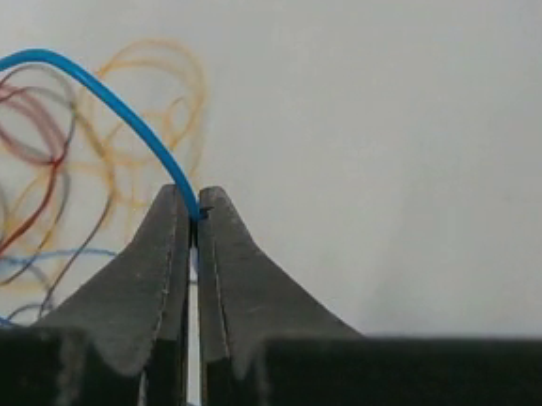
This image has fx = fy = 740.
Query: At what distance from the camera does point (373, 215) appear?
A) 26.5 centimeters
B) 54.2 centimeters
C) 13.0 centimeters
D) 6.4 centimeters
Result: B)
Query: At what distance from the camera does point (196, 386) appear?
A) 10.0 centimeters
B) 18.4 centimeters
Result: A)
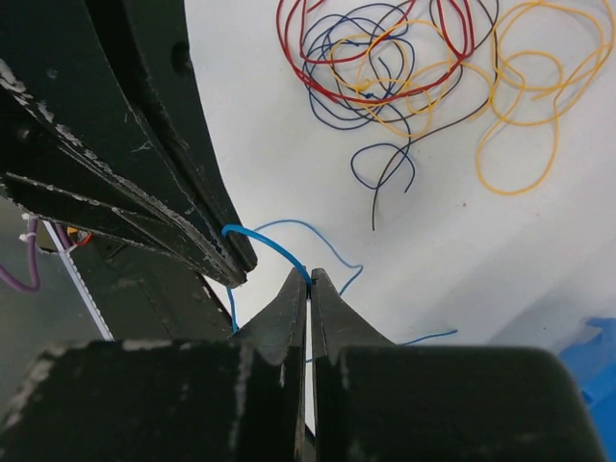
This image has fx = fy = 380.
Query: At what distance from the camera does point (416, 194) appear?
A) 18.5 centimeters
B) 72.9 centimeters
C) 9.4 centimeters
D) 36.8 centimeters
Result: D)
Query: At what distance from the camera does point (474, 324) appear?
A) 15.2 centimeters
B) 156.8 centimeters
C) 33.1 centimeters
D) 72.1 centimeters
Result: C)
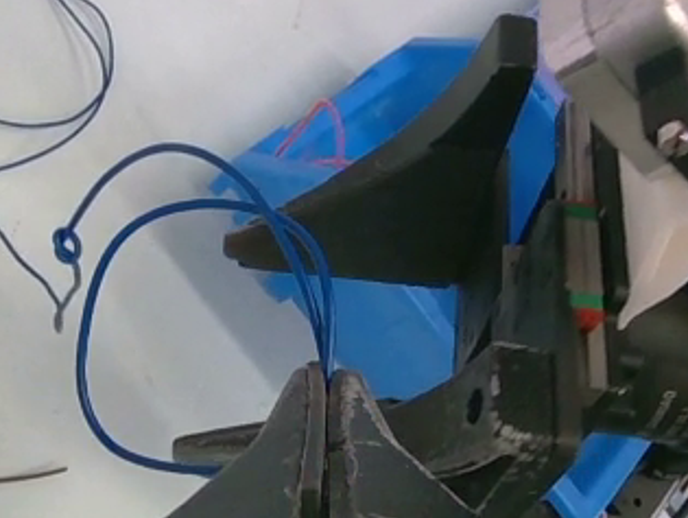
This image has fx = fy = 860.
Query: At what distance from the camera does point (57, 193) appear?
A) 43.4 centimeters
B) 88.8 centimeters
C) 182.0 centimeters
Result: A)
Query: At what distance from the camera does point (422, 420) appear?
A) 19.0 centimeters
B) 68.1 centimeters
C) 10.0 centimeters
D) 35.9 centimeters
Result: A)
